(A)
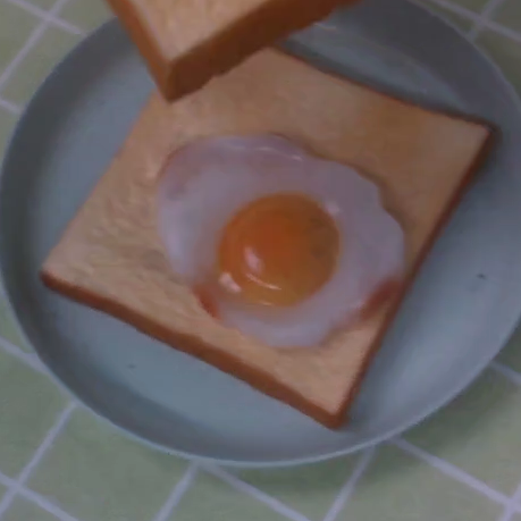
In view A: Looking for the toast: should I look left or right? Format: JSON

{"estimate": "right"}

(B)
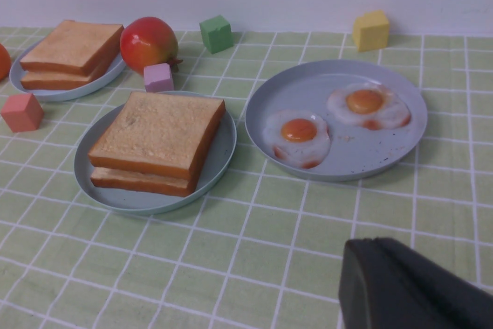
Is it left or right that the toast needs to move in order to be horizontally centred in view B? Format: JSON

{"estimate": "right"}

